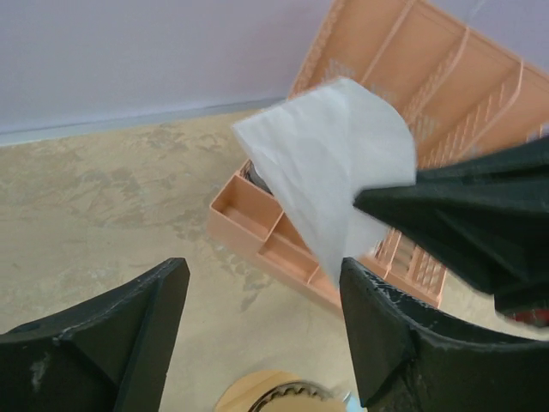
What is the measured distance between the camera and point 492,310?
0.570m

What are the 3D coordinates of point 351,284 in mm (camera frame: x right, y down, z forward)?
(27, 28, 124)

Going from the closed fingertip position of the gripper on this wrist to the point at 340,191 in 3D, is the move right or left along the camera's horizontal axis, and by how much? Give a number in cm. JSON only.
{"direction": "right", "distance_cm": 3.8}

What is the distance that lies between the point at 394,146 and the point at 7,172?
531 millimetres

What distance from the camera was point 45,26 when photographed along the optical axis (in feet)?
1.299

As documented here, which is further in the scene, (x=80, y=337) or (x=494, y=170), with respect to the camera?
(x=494, y=170)

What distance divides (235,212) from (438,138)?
1.162 ft

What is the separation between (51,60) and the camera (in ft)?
1.422

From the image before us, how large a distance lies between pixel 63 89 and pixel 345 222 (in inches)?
19.51

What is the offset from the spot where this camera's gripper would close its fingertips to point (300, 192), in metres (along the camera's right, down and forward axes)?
(0.018, -0.032, 0.008)

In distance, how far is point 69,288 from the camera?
0.415 meters

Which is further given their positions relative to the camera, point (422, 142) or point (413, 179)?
point (422, 142)

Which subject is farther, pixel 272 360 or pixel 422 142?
pixel 422 142

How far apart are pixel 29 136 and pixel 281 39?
1.380 ft

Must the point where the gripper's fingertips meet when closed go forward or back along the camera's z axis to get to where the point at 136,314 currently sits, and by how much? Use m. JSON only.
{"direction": "back", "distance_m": 0.053}

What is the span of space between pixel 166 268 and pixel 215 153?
0.459 metres

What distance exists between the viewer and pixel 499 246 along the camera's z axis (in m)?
0.145

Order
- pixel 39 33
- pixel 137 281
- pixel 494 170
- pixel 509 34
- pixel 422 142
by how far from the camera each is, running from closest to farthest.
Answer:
pixel 137 281 < pixel 494 170 < pixel 39 33 < pixel 422 142 < pixel 509 34

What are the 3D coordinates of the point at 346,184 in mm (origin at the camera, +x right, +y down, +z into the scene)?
(33, -11, 160)

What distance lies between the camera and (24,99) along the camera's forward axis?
465mm

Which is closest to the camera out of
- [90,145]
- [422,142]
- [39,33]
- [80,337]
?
[80,337]

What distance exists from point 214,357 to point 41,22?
0.457 m

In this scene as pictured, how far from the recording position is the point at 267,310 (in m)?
0.469

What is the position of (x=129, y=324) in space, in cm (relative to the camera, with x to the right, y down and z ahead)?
(-4.1, 3.1, 9.0)

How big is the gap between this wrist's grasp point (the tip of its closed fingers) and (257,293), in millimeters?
342

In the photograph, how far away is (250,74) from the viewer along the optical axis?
595 mm

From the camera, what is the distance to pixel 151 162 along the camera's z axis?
52.5 cm
